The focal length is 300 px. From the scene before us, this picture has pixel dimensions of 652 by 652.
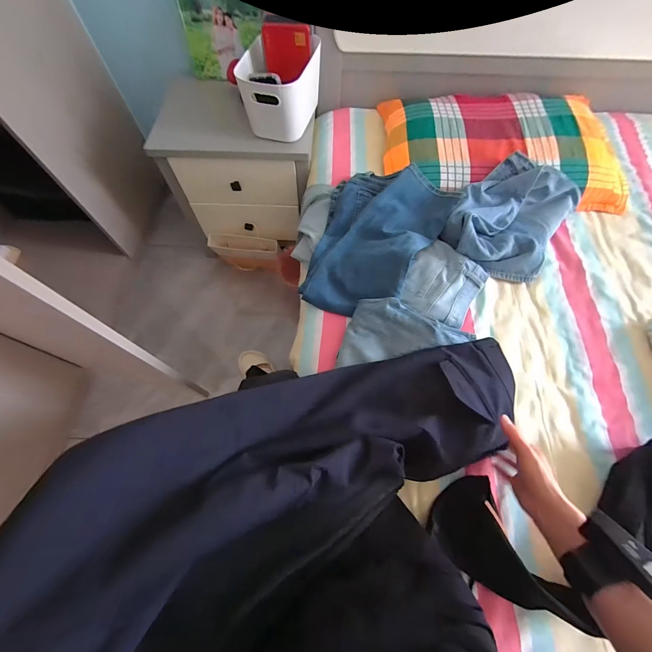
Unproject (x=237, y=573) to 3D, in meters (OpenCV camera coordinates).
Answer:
(-0.110, 0.306, 0.368)

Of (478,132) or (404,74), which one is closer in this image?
(478,132)

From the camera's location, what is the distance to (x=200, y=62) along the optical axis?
948 millimetres

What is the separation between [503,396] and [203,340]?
2.977ft

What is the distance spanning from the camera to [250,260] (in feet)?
3.57

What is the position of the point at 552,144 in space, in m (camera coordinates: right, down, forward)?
(0.601, -0.481, 0.788)

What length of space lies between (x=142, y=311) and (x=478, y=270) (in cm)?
105.2

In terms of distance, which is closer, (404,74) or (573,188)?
(573,188)

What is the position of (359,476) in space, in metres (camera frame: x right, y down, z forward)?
(0.047, 0.209, 0.413)

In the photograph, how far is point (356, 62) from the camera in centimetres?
89.3

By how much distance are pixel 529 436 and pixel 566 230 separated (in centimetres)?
55.4

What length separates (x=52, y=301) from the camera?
41.3 cm

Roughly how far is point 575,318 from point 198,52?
51.51 inches

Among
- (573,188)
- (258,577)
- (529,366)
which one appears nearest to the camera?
(258,577)

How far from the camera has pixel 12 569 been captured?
23.4 cm

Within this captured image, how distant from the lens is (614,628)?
0.991 ft

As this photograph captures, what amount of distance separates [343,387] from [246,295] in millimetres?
751

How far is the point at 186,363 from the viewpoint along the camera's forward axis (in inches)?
38.45

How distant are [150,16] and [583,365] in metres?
1.76

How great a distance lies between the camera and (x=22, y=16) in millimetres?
809

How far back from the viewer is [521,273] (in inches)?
27.64

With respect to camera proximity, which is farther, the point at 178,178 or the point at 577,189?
the point at 178,178

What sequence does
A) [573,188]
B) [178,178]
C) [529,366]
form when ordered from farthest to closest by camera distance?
[178,178] → [573,188] → [529,366]
